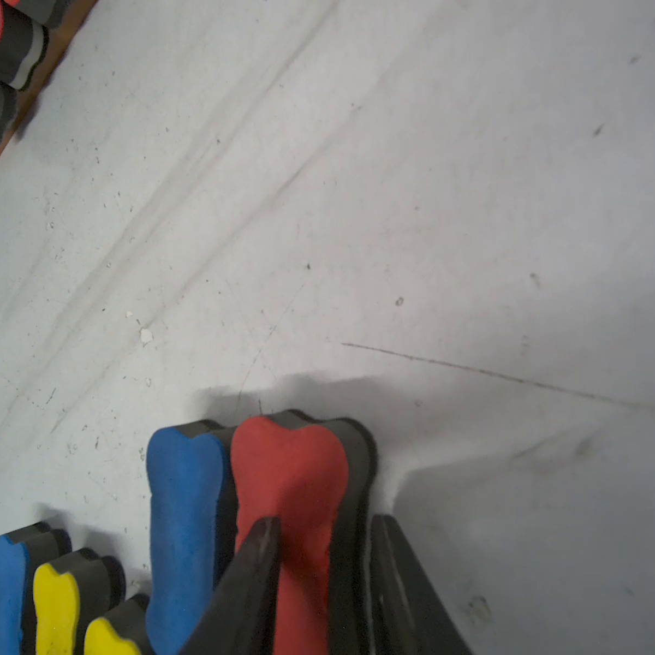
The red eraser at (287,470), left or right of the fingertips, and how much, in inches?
Taken left-right from the claw, the red eraser at (287,470) is located 0.4in left.

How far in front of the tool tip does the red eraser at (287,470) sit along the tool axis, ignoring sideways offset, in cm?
The remaining forward travel before the fingers are even with the red eraser at (287,470) is 1.0cm.

